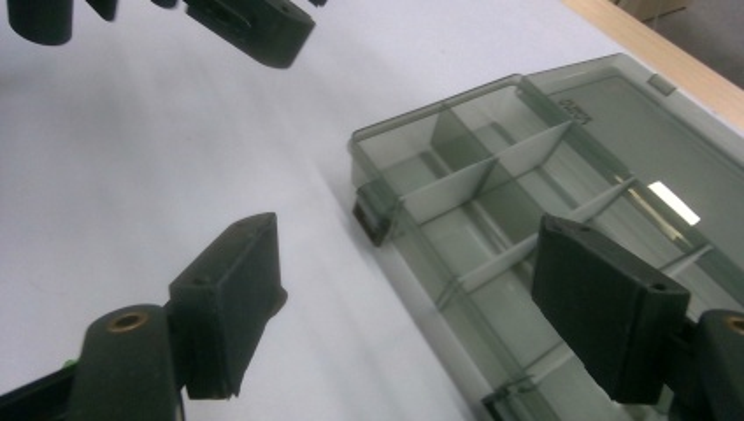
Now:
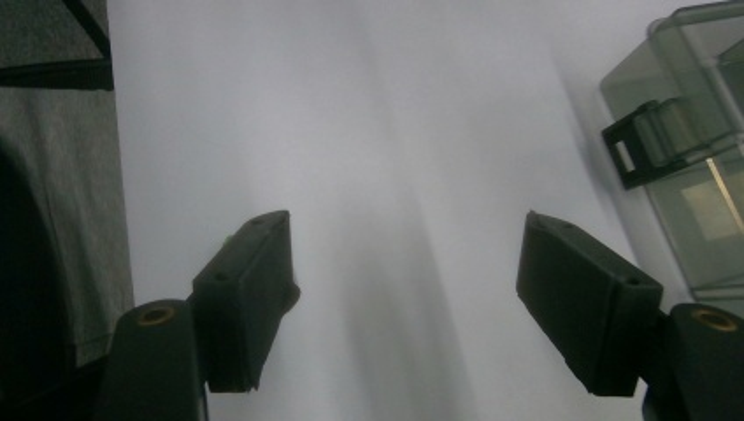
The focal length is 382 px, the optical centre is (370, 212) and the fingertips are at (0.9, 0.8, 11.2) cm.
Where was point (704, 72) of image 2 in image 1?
[381, 174]
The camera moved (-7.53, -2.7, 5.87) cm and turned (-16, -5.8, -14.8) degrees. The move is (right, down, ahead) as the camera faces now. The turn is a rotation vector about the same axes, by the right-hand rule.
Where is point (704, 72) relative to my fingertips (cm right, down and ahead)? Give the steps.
Same point in image 1: (381, 174)
Lens distortion: small
Without the rotation = (381, 174) rotated by (16, 5.8, 14.8) degrees = (447, 70)
Parallax in x = 447 - 704 = -257 px
Pixels from centre = 447 - 370 = 77 px
Depth = (focal length · move right - pixels from centre · move ahead) / parallax = (382 · (-7.53) - 77 · 5.87) / (-257) = (-2876.46 - 451.99) / (-257) = -3328.45 / (-257) = 13.0 cm
Right of the camera = (x - centre x) · depth / focal length = (704 - 370) · 13.0 / 382 = 11.4 cm
Down from the camera = (y - centre y) · depth / focal length = (72 - 212) · 13.0 / 382 = -4.8 cm
Offset = (right, down, depth) - fingertips = (11.4, -4.8, 13.0) - (0.9, 0.8, 11.2) = (10.5, -5.6, 1.8) cm
If I closed now, would that point be between the fingertips? no
